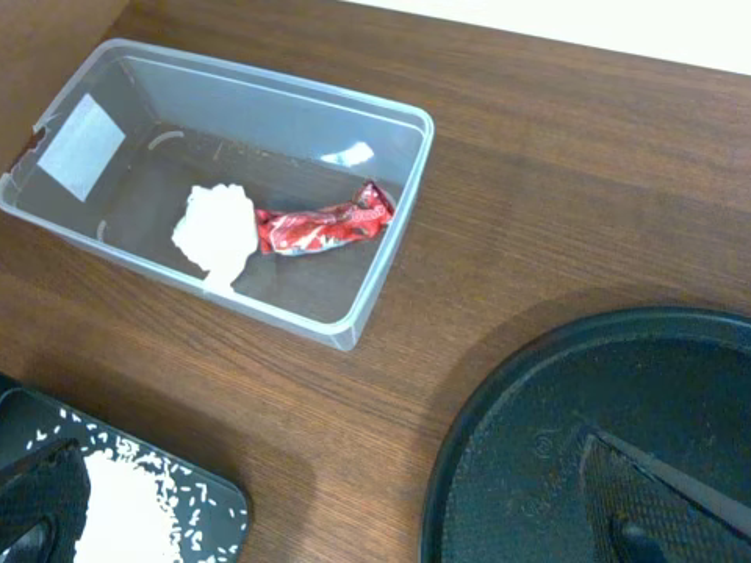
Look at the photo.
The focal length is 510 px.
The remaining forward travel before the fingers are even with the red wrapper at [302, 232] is 0.337m.
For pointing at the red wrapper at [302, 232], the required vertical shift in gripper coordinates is down.
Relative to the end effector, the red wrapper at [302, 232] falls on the left.
